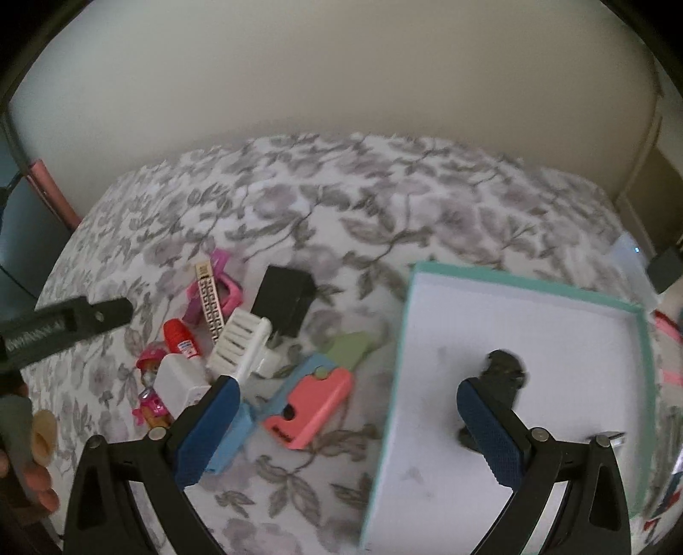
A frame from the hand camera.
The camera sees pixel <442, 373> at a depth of 0.182 m.
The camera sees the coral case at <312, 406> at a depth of 0.165 m.
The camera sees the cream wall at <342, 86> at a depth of 0.328 m.
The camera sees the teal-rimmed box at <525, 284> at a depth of 0.184 m.
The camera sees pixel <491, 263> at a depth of 0.225 m.
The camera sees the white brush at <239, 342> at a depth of 0.166 m.
